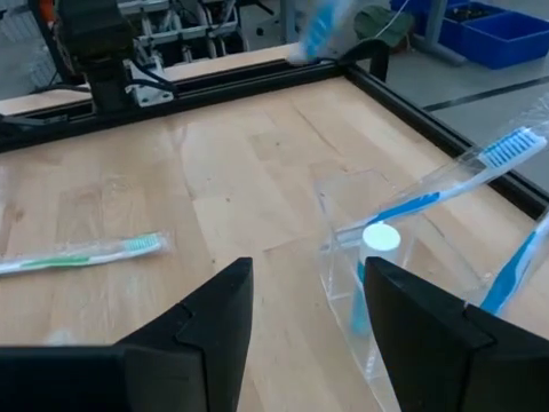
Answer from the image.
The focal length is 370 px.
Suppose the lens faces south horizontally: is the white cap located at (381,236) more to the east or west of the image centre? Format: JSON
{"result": "west"}

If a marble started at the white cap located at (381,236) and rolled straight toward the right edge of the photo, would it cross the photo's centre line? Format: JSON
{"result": "no"}

